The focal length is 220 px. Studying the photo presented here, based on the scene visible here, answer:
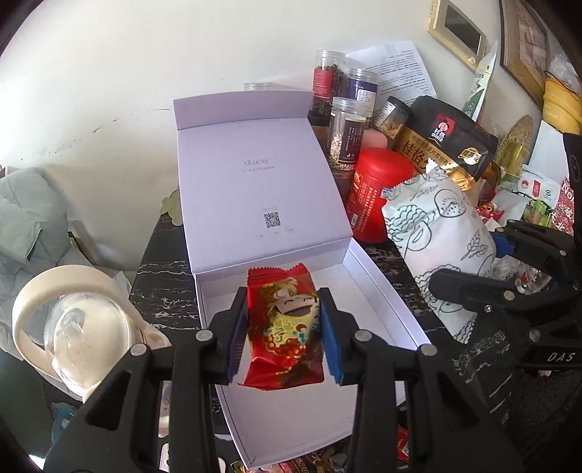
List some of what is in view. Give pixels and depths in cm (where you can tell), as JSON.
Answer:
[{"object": "cream Cinnamoroll bottle", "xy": [73, 328]}, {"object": "black marble table", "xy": [160, 262], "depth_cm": 32.9}, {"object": "red canister", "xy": [375, 196], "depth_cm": 32.5}, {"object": "open lavender box", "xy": [386, 291], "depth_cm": 25.9}, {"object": "bread packet", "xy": [437, 247], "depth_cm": 9.8}, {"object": "red snack packet", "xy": [284, 328], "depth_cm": 9.9}]

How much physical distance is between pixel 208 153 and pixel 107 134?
0.362m

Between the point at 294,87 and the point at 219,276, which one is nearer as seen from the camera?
the point at 219,276

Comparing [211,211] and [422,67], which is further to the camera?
[422,67]

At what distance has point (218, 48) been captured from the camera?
1.044 ft

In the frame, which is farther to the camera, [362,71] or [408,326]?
[362,71]

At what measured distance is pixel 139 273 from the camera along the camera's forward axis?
0.307 m

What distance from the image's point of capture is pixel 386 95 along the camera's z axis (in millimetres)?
378

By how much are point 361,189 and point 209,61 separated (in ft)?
1.282

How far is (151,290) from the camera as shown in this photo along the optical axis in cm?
28.6

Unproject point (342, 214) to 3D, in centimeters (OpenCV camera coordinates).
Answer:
(8.5, -2.7, 31.7)

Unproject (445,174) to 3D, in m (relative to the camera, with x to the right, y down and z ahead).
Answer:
(0.105, -0.038, 0.114)

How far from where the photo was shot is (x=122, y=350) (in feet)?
0.307

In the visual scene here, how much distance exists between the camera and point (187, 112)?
0.277 m

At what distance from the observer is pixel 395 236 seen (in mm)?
113

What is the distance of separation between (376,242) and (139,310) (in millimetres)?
409

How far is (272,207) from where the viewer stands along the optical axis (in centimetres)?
29.4

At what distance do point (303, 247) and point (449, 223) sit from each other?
20.6 centimetres
